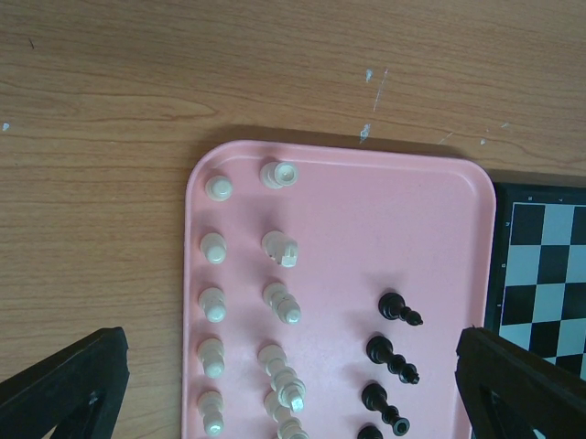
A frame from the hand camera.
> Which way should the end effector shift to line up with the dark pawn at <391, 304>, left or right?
Looks like right.
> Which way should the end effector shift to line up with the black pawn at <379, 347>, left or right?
Looks like right.
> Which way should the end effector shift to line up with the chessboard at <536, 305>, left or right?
Looks like right.
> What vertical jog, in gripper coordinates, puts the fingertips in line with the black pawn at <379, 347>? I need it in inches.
The gripper should go 4.6 inches down.
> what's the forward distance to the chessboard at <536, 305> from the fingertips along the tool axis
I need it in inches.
6.2 inches from the fingertips.
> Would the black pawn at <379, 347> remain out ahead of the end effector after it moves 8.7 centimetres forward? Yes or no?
yes
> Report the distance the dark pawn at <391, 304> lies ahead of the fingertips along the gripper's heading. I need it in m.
About 0.133 metres, forward only.
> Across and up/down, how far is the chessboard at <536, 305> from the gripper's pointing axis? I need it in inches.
Move the gripper 7.7 inches right and 4.3 inches down.
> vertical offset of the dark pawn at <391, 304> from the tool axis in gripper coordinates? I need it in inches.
The up/down offset of the dark pawn at <391, 304> from the tool axis, in the gripper's own frame, is 3.4 inches down.
